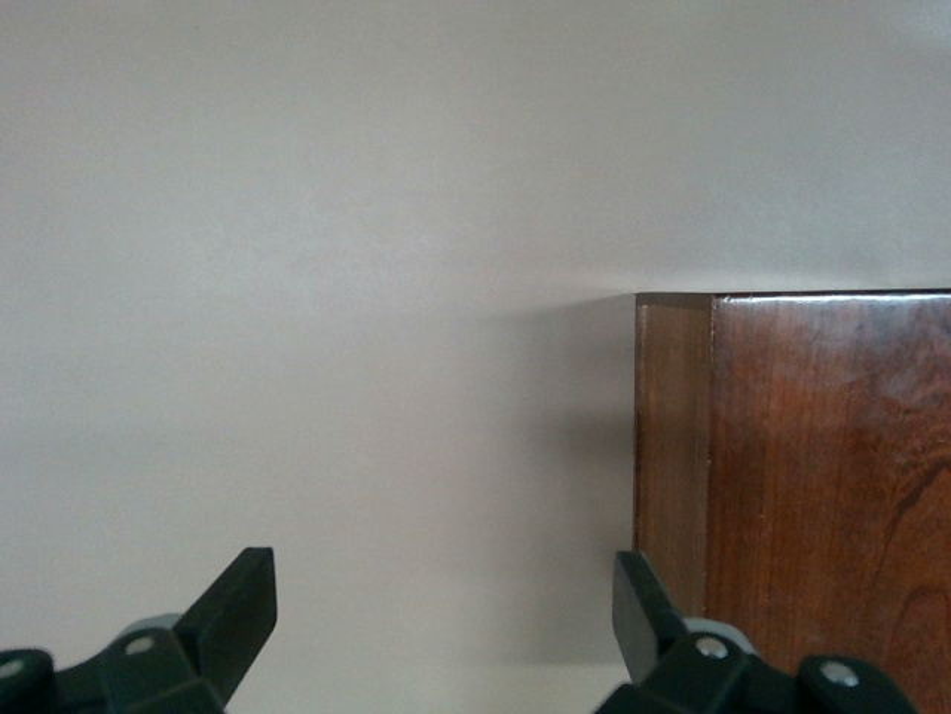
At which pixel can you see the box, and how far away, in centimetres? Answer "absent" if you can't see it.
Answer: [803, 475], 39.1 centimeters
